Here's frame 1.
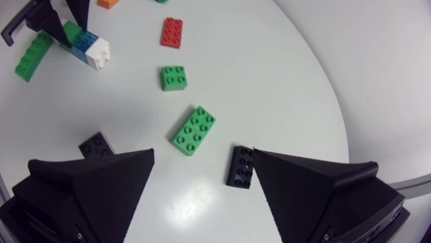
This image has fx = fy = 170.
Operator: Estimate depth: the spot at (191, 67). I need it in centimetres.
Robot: roughly 26.0 cm
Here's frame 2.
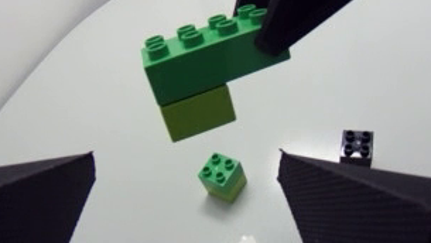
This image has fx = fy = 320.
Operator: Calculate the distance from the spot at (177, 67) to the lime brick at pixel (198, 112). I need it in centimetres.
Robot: roughly 2.3 cm
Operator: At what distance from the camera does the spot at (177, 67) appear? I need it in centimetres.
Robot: roughly 12.8 cm
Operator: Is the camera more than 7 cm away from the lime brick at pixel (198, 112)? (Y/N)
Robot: Y
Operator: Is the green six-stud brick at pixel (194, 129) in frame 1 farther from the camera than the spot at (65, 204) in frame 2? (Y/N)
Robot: Y
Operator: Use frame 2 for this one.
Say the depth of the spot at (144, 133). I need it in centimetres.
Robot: roughly 42.7 cm
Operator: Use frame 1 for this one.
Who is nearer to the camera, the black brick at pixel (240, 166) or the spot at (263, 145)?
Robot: the black brick at pixel (240, 166)
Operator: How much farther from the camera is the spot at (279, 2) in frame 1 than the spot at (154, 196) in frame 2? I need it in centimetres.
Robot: 14.2 cm
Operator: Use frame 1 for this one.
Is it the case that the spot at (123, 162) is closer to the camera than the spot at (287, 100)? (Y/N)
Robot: Y
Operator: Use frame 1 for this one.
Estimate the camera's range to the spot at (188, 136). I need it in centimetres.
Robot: roughly 21.3 cm
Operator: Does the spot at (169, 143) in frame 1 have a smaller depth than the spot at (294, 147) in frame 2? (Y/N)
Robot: Y
